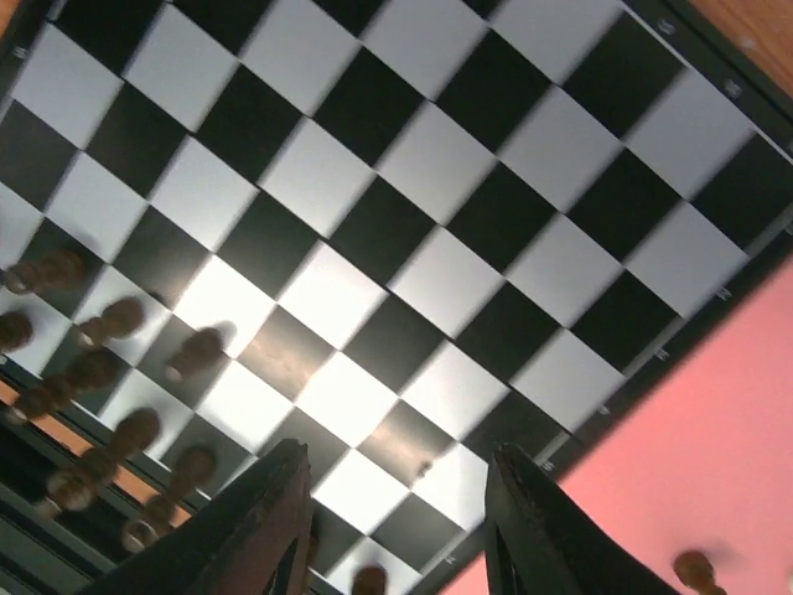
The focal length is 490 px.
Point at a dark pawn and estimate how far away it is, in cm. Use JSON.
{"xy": [119, 321], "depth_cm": 18.9}
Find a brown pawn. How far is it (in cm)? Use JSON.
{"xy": [62, 269], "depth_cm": 18.8}
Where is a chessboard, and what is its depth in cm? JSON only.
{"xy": [444, 217], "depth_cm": 18.3}
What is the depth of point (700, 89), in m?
0.167
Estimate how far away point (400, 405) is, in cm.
20.2
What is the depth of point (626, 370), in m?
0.193
